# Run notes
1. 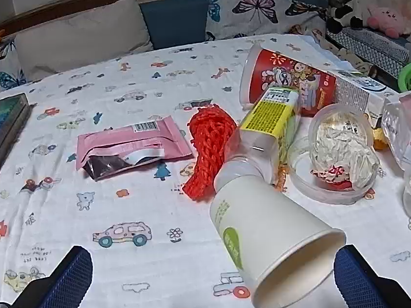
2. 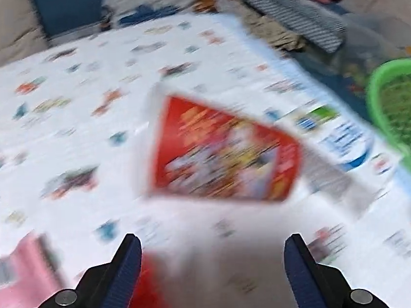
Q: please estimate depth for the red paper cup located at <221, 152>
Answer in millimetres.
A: 200 mm
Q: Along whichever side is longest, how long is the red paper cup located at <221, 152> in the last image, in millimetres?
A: 103 mm
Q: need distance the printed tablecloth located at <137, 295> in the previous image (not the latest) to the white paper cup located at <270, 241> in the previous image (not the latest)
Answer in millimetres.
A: 111 mm
